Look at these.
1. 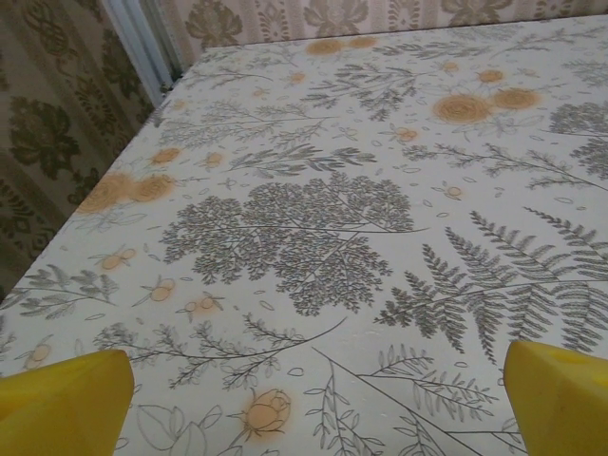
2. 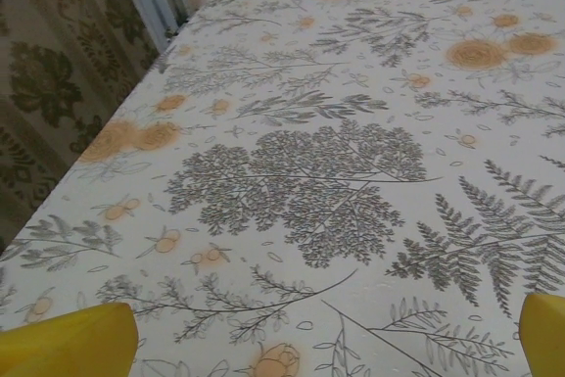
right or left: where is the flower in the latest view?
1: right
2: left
1: right
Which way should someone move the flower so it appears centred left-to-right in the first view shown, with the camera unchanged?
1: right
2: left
2: left
